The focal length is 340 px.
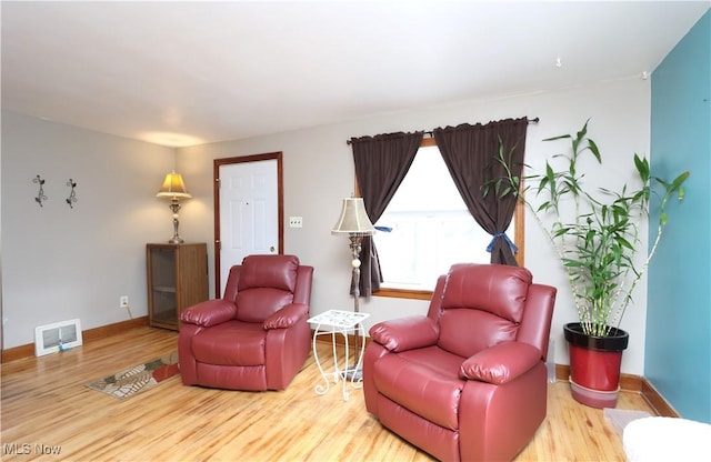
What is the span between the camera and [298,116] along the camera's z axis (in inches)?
133

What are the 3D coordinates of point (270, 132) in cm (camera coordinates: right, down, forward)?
(-97, -113, 395)

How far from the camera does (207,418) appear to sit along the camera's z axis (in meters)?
2.25

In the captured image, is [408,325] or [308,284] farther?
[308,284]

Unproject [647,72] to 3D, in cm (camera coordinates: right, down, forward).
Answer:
(207, -113, 245)

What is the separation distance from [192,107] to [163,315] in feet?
8.64

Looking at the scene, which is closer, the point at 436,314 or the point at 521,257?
the point at 436,314

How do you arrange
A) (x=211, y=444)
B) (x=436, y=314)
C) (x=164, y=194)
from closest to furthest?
(x=211, y=444)
(x=436, y=314)
(x=164, y=194)

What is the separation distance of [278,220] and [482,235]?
2.18 metres

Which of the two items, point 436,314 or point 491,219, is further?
point 491,219

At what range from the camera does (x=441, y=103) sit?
3.09 m

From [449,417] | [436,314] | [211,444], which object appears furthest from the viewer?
[436,314]

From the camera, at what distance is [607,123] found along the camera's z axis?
262 cm

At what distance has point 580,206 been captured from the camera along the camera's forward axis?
8.86 feet

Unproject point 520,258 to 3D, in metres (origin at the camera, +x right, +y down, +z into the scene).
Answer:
(1.37, 0.23, 2.87)

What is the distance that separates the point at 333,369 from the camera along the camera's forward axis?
3.03 meters

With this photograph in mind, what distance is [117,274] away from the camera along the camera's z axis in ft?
13.3

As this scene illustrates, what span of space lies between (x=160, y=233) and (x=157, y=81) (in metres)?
2.55

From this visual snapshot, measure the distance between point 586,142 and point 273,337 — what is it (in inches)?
111

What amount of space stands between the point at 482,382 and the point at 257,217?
3.13 meters

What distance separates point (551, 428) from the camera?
211 centimetres

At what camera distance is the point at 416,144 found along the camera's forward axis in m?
3.17

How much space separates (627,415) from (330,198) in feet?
9.48
